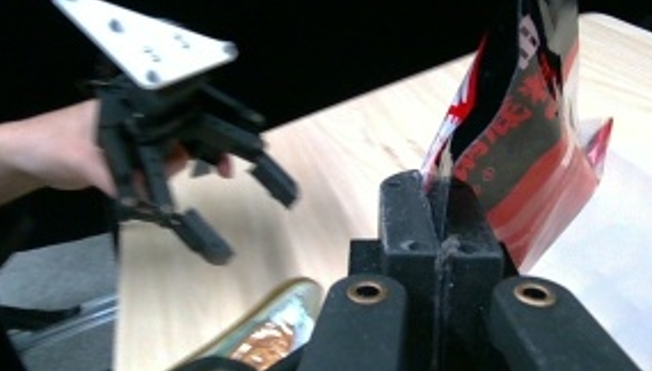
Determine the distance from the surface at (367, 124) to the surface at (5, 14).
Approx. 0.731 meters.

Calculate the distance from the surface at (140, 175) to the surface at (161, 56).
Approx. 0.077 meters.

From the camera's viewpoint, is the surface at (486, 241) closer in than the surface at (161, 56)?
Yep.

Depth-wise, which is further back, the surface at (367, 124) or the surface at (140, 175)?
The surface at (367, 124).

